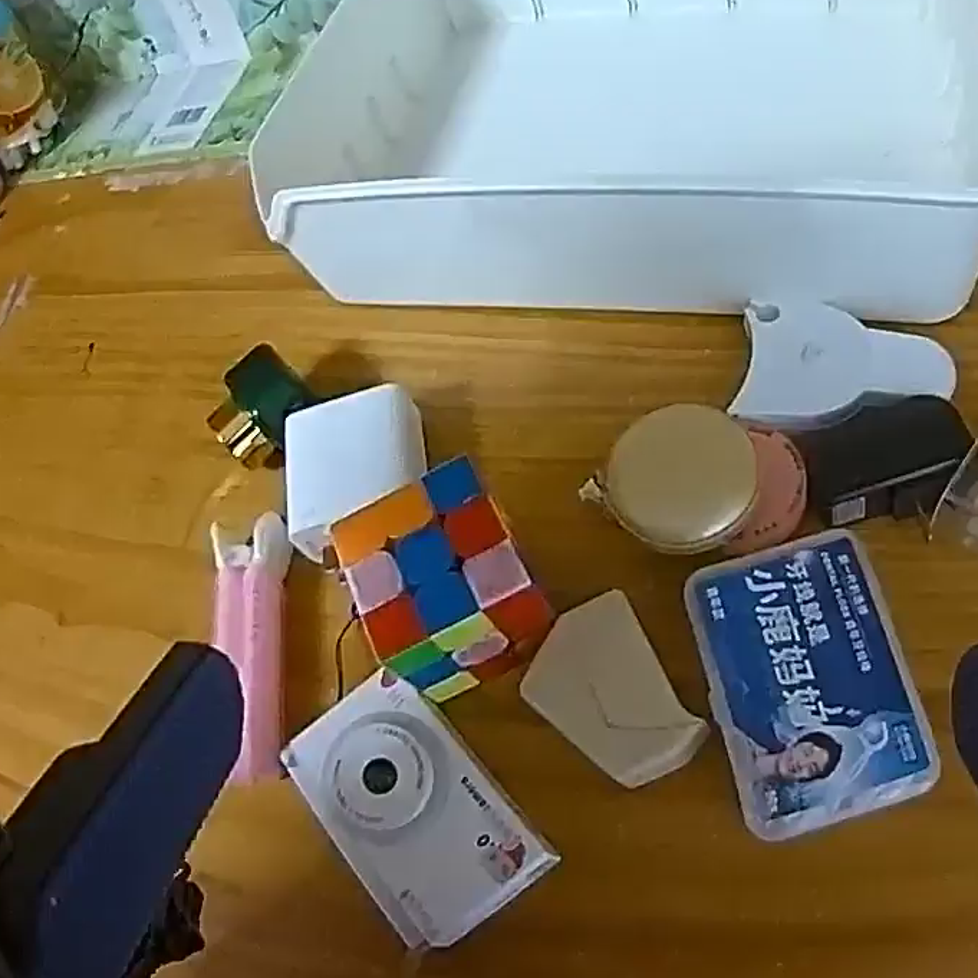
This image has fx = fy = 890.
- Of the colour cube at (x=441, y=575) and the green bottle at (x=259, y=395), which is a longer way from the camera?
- The green bottle.
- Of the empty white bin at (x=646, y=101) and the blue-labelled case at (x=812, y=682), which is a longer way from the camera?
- The empty white bin.
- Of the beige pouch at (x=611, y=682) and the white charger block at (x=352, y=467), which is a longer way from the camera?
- The white charger block.
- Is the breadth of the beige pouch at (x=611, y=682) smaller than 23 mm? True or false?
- False.
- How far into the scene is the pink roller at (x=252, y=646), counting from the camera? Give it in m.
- 0.298 m.
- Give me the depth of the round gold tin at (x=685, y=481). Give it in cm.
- 29.2 cm.
